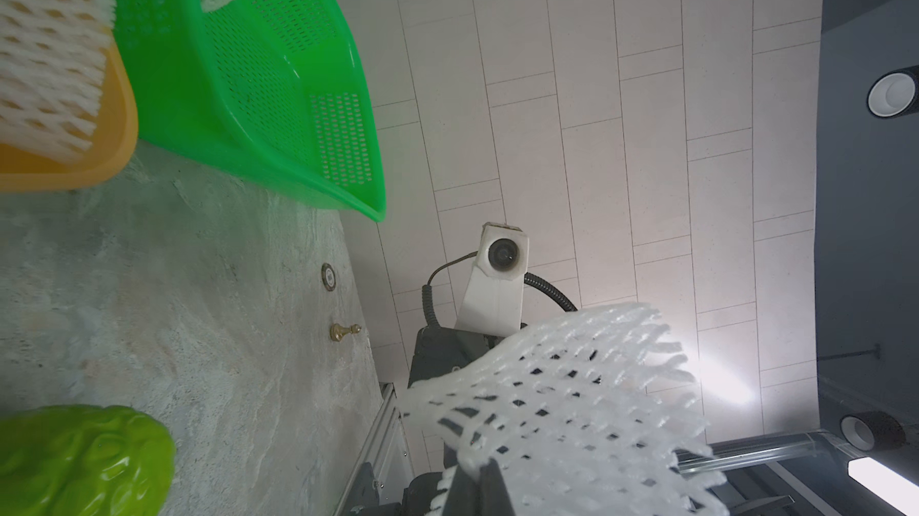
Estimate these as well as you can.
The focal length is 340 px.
For the fingers to line up with the bare green custard apple at column 87, row 459, the hand should shift 0.15 m left.
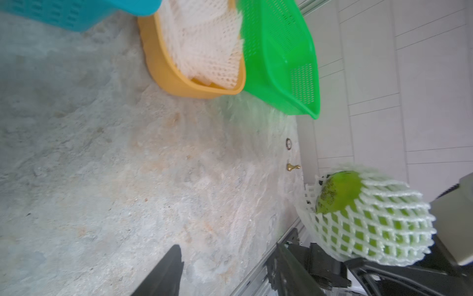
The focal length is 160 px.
For the fingers to line up with the blue basket at column 73, row 14, the hand should shift 0.14 m left.
